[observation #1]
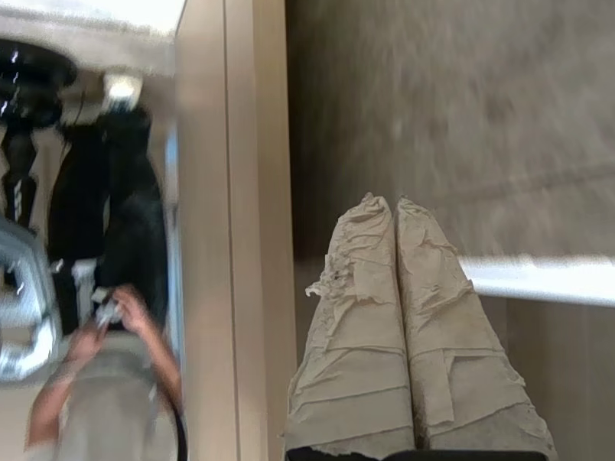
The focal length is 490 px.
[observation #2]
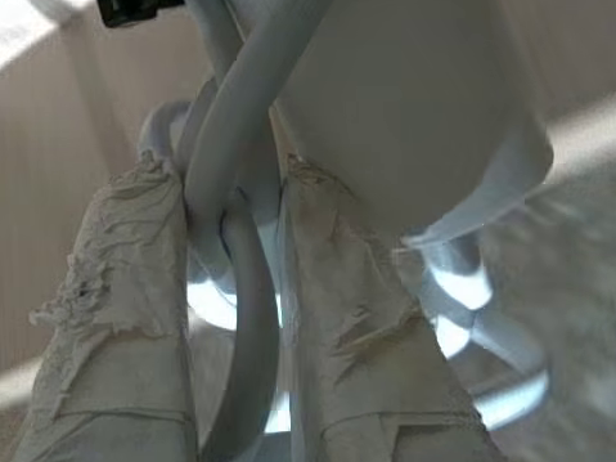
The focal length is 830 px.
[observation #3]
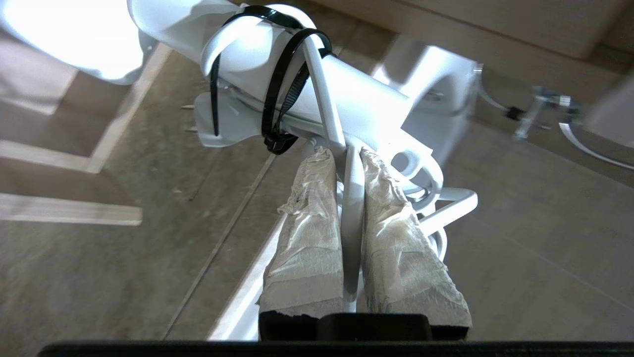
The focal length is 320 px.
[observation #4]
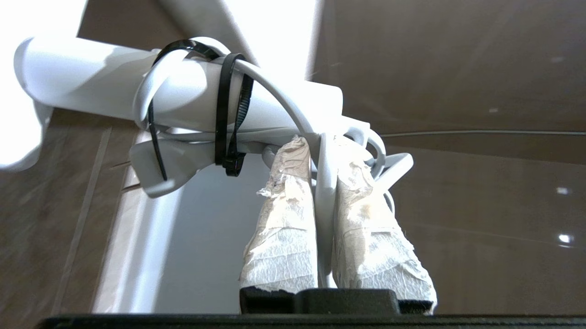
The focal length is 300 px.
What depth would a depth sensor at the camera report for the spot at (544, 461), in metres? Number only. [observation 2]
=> 0.276
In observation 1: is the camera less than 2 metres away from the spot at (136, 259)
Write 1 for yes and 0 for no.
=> 1
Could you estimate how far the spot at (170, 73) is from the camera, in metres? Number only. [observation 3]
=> 0.524
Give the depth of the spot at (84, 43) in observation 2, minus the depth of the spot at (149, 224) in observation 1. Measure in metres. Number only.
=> -0.953
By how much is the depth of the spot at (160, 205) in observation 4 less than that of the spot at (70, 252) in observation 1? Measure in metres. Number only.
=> 0.681
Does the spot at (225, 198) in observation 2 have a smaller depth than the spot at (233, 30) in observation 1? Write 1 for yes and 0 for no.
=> 1
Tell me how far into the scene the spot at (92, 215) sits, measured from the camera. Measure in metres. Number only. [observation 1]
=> 1.201
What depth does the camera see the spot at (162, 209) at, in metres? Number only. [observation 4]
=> 0.495
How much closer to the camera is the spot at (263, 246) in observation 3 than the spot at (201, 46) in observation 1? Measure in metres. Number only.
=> 0.361
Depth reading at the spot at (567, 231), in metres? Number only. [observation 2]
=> 0.292
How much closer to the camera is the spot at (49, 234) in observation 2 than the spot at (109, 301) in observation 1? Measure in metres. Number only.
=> 0.918
